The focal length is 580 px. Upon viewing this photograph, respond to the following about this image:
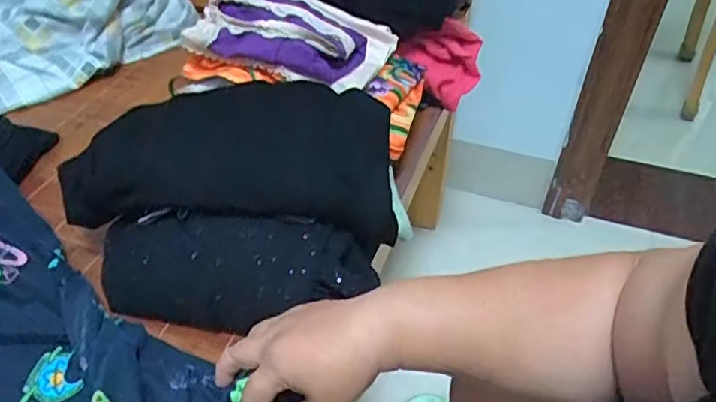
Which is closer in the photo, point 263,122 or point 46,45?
point 263,122

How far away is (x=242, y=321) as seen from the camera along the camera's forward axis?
0.504m

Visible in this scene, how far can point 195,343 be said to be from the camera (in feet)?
1.682

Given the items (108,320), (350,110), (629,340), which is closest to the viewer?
(629,340)

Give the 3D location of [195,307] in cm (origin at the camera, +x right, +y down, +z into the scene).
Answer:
(-14.4, 9.4, 51.2)

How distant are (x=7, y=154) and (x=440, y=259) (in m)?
0.930

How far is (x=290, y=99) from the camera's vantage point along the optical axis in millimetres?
566

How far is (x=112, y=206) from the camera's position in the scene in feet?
1.719

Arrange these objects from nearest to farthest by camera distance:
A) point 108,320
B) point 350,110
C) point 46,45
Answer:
point 108,320 → point 350,110 → point 46,45

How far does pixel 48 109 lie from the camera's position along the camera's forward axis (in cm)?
78.5

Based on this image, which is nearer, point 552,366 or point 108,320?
point 552,366

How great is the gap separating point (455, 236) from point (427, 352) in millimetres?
955

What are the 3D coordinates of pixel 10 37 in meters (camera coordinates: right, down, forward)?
(-0.477, -0.225, 0.791)

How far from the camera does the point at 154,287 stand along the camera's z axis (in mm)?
516

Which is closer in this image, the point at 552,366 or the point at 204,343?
the point at 552,366

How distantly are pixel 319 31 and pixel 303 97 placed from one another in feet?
0.268

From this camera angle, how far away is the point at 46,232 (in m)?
0.602

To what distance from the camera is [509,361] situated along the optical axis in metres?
0.383

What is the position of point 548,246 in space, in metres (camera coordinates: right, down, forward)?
(0.427, 0.102, 1.293)

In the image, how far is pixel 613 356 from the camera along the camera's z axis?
367 mm

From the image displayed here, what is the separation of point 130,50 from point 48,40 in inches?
4.28

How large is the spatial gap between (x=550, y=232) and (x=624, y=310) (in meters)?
0.951

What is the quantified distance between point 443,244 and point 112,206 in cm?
92.3
